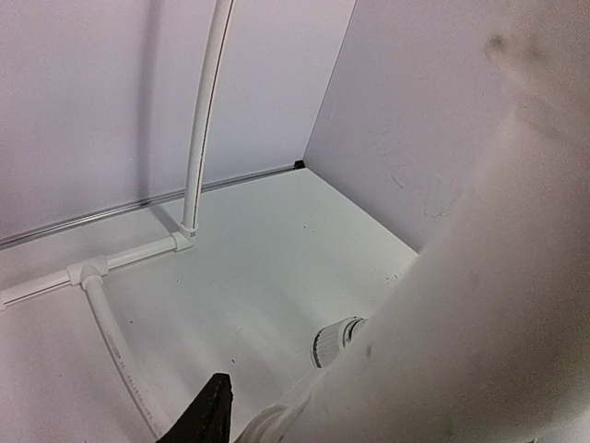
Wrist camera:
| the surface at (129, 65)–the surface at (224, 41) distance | 21.4 centimeters |
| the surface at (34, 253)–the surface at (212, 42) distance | 45.4 centimeters |
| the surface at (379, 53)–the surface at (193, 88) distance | 46.2 centimeters |
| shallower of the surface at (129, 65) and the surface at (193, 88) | the surface at (129, 65) |
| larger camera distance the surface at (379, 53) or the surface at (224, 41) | the surface at (379, 53) |
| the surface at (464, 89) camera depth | 58.1 centimeters |
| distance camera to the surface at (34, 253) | 42.2 centimeters |
